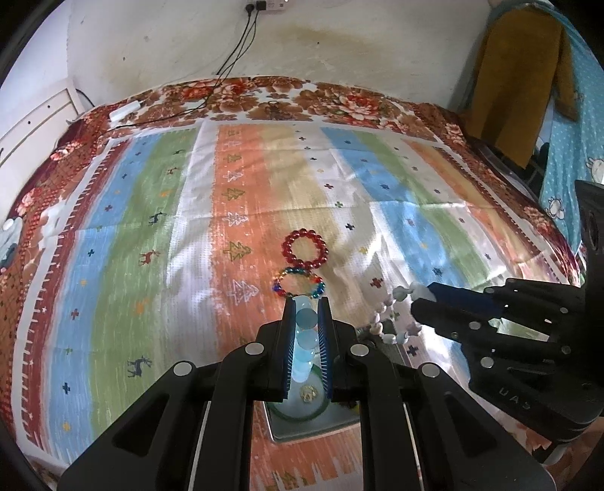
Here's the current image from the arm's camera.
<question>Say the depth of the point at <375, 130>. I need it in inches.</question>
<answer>30.3 in, roughly.</answer>
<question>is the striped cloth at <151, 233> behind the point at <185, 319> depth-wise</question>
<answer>Yes.</answer>
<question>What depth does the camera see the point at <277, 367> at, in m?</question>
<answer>Approximately 0.073 m.</answer>
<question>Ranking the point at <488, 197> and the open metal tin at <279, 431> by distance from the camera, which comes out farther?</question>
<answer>The point at <488, 197> is deeper.</answer>
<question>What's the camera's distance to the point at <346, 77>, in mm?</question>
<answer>Somewhere near 857 mm.</answer>
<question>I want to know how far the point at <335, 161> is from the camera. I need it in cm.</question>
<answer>It's 54.0 cm away.</answer>
